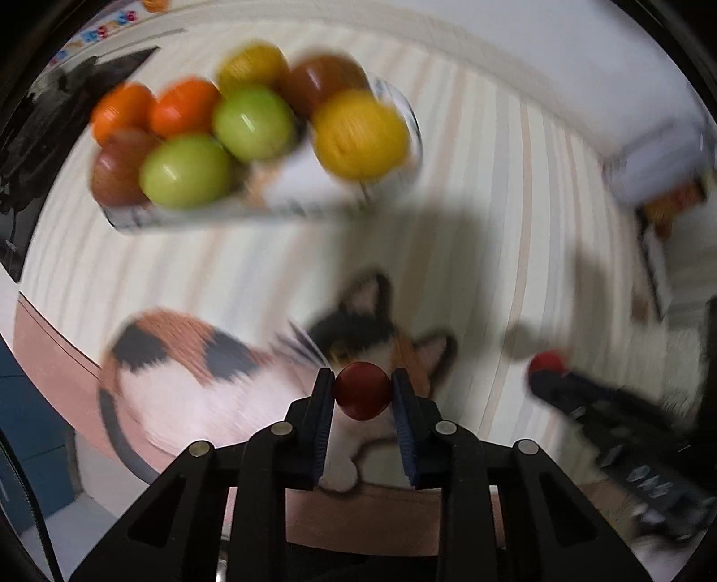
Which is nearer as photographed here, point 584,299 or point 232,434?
point 232,434

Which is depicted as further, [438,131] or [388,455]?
[438,131]

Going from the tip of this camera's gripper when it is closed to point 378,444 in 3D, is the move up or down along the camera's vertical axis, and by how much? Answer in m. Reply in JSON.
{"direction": "down", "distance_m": 0.066}

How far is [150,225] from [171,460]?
181 mm

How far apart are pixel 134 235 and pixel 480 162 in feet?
1.033

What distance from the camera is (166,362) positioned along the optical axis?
0.163 meters

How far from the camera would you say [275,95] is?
14.0cm

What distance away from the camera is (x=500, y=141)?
227 mm

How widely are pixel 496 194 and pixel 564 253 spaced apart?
99mm

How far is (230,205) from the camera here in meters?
0.168

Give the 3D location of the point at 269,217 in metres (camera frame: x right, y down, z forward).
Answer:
(-0.066, -0.063, 0.184)

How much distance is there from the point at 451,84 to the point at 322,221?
0.236 m

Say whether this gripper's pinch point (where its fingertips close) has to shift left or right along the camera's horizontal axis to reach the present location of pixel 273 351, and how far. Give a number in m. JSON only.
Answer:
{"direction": "left", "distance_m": 0.058}

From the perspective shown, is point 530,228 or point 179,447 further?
point 530,228

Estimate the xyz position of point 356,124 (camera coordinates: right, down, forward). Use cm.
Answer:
(-0.2, -10.2, 13.1)

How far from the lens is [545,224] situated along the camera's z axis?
224 millimetres

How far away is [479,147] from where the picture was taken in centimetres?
22.0

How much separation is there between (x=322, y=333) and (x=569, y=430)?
0.904 feet

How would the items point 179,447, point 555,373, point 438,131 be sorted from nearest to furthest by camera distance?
point 555,373
point 179,447
point 438,131

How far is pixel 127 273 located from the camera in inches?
6.39

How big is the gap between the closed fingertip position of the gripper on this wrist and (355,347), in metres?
0.054

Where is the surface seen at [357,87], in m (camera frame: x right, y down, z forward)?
(-0.002, -0.155, 0.152)

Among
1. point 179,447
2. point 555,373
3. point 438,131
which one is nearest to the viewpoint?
point 555,373

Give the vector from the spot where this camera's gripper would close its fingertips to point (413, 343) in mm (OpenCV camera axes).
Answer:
(38, -7, 60)

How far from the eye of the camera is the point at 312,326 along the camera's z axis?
18.2 cm

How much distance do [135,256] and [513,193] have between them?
341mm

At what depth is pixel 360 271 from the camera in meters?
0.190
